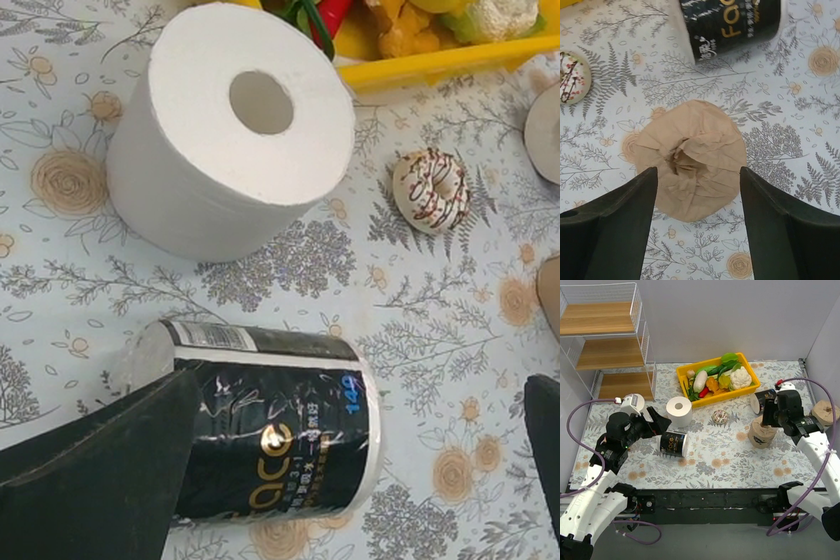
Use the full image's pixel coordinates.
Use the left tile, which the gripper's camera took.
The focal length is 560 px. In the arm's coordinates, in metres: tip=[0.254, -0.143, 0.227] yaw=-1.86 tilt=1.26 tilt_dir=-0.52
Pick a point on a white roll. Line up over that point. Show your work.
White roll: at (227, 127)
Spot straight below the gripper: (213, 424)
Error right in the picture ≈ -0.009 m, ignoring height (the point only appears right of the landing spot because of the viewpoint)
Error up in the picture ≈ 0.137 m
Picture right, in the arm's axes = (cos(yaw), sin(yaw)) = (cos(-1.86), sin(-1.86)) = (-0.285, -0.958)
Picture up, in the arm's axes = (-sin(yaw), cos(yaw)) = (0.958, -0.285)
Move = error right × picture right + error up × picture up = -0.009 × (-0.285, -0.958) + 0.137 × (0.958, -0.285) = (0.134, -0.030) m
Target = tip + move = (0.254, -0.143) + (0.134, -0.030) = (0.388, -0.173) m
Distance to move = √(0.134² + (-0.030)²) = 0.137 m
Lined up before the move (within 0.02 m)? 0.137 ≥ 0.02, so no
